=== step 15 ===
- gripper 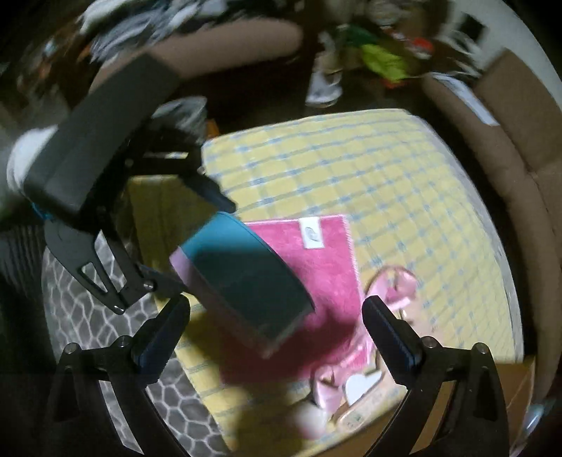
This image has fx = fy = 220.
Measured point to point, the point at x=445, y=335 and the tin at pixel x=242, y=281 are 270 mm apart.
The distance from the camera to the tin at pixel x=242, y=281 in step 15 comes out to 102 mm.
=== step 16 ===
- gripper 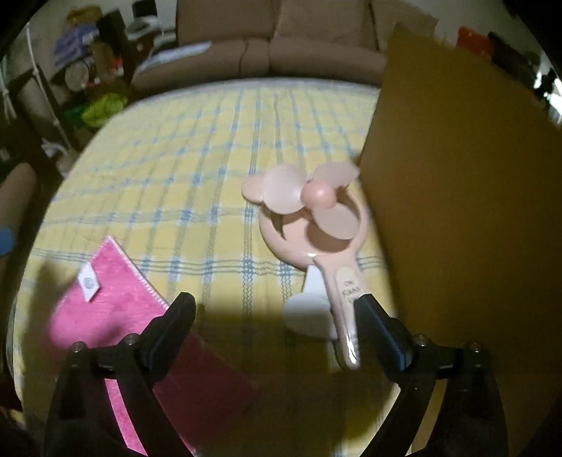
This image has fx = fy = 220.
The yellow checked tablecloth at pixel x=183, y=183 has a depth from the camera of 194 mm.
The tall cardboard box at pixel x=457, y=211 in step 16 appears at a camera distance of 74 mm.
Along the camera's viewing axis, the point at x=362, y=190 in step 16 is 192 mm out.
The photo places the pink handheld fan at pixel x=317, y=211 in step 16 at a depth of 131 mm.
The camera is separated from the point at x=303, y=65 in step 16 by 635 mm.
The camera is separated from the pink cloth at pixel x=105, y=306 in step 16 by 126 mm.
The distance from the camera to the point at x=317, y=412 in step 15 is 155 mm.
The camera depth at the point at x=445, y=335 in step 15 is 189 mm.
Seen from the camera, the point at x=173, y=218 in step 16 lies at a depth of 172 mm.
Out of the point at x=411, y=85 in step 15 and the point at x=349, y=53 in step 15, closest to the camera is the point at x=411, y=85 in step 15.
